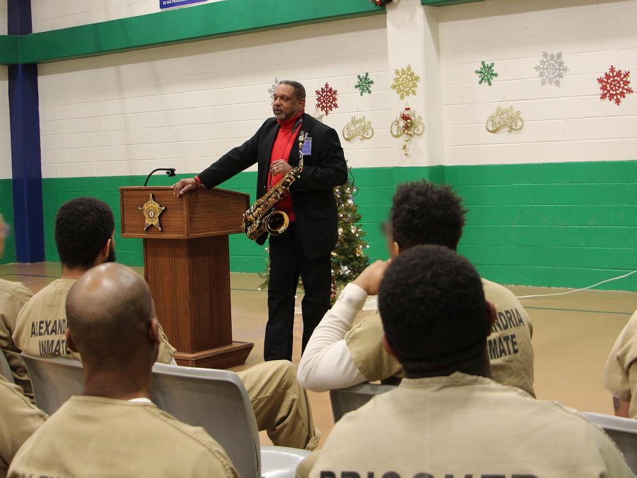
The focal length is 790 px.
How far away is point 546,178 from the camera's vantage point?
7.45 m

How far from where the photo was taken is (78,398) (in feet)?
4.80

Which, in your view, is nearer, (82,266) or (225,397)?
(225,397)

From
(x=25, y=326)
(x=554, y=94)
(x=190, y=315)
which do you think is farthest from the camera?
(x=554, y=94)

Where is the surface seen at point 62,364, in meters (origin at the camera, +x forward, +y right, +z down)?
(2.35, -0.77, 0.37)

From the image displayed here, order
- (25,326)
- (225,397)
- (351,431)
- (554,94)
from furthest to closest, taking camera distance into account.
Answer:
(554,94) > (25,326) > (225,397) > (351,431)

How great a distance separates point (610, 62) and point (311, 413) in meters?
5.36

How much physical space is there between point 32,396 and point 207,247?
2145 millimetres

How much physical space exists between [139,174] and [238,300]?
3.38 metres

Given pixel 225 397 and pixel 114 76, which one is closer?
pixel 225 397

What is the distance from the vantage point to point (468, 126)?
7.86m

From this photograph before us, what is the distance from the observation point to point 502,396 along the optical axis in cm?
126

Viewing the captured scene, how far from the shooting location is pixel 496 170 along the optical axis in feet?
25.3

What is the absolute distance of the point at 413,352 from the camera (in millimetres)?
1312

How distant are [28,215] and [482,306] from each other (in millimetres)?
10778

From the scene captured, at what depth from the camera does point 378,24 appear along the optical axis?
8281mm

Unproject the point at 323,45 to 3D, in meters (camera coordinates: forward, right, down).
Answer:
(8.69, 0.05, -2.14)

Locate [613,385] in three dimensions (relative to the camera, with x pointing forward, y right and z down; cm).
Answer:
(217, 81, 41)

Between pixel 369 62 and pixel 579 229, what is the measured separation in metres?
2.80

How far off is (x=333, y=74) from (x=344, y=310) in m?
6.64

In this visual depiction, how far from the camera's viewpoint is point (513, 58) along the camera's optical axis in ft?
24.5

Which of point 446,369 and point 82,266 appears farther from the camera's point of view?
point 82,266

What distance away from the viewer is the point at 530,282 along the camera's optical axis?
762 centimetres
